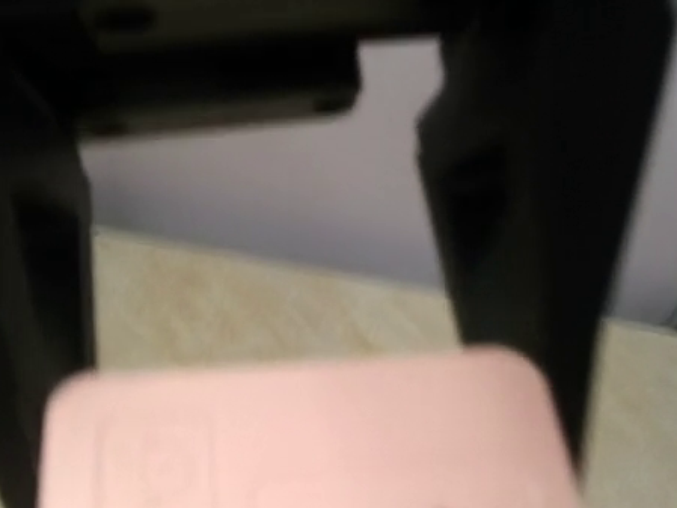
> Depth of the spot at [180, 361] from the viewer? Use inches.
That's 24.9 inches.
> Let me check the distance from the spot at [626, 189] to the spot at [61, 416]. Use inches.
It's about 2.8 inches.
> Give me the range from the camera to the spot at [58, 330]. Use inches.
Looks like 4.5 inches.
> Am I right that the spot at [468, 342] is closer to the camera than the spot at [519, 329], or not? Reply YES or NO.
NO
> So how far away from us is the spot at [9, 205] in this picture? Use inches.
Approximately 3.5 inches.
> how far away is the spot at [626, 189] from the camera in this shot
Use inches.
Depth: 3.6 inches.
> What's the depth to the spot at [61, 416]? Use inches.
About 3.3 inches from the camera.
